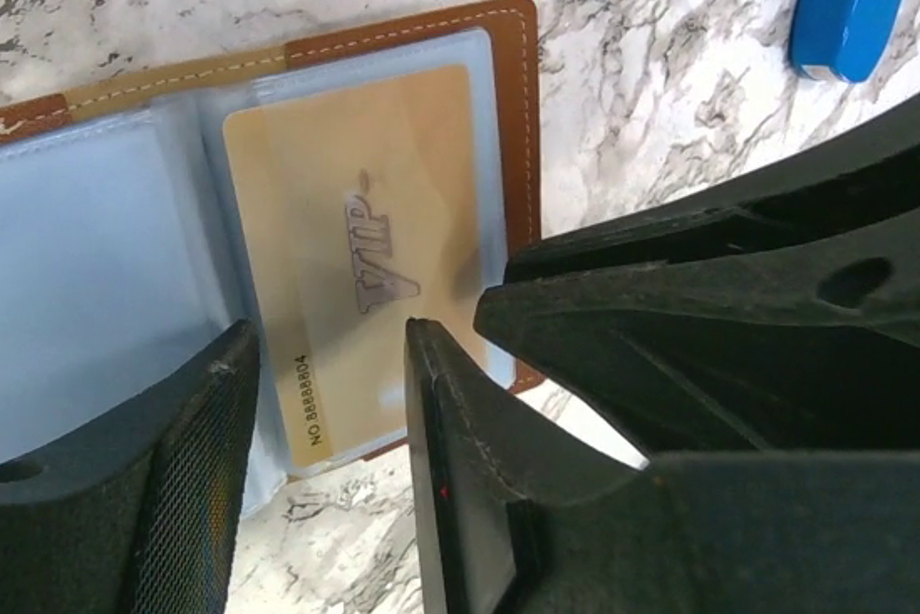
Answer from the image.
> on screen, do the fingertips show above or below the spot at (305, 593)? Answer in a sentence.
In the photo, the fingertips are above the spot at (305, 593).
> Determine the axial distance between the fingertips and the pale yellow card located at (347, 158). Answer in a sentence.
The approach-axis offset between the TCP and the pale yellow card located at (347, 158) is 0.029 meters.
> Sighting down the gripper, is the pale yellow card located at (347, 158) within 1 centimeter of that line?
No
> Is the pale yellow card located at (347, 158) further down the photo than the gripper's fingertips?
No.
